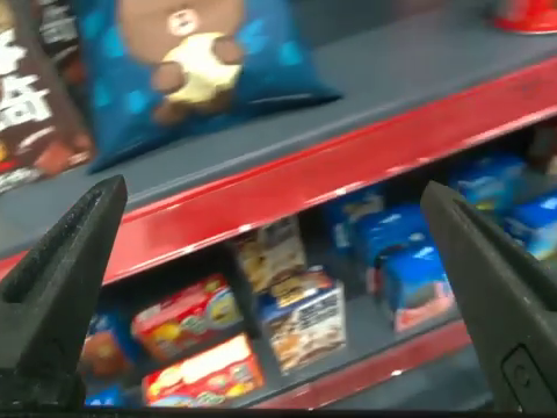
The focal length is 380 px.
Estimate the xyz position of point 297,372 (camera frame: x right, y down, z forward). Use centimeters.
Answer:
(2.9, 24.9, 58.3)

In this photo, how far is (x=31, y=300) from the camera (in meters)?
0.077

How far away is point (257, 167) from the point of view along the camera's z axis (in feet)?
0.889

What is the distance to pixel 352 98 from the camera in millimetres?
310

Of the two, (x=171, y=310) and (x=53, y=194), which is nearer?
(x=53, y=194)

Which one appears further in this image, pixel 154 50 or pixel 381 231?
pixel 381 231

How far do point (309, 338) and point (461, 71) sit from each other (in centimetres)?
38.3

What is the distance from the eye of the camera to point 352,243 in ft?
2.169

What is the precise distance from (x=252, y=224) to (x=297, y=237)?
386 millimetres

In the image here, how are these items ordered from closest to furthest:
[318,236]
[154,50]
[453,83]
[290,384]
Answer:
[154,50] → [453,83] → [290,384] → [318,236]

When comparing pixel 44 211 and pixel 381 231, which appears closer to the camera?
pixel 44 211

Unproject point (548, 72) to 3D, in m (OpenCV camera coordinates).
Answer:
(0.203, -0.103, 0.308)

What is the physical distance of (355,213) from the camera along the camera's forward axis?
2.098 feet

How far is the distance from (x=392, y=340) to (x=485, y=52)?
43.4cm

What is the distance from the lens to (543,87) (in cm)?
31.0

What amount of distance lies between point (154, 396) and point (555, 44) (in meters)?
0.567

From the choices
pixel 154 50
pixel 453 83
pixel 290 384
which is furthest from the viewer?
pixel 290 384

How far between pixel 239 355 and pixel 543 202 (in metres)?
0.481

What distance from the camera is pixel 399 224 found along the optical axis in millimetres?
591

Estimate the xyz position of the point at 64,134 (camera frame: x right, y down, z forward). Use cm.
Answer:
(-16.4, -5.8, 27.9)

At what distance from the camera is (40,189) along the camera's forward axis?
0.951ft

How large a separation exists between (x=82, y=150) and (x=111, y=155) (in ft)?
0.114

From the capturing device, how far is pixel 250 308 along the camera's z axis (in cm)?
65.3
